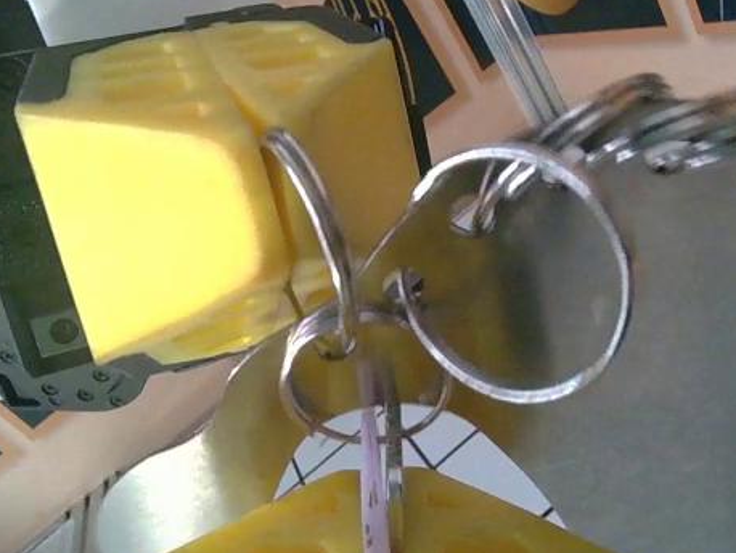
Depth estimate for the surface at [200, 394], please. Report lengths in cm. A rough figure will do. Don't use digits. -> eighty centimetres
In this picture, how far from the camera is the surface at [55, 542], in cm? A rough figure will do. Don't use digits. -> seventy-four centimetres
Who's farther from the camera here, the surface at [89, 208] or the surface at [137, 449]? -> the surface at [137, 449]
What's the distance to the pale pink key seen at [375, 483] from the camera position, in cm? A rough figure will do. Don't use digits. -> seven centimetres
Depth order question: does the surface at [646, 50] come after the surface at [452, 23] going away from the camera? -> no
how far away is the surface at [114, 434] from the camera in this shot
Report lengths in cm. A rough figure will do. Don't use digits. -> seventy-eight centimetres
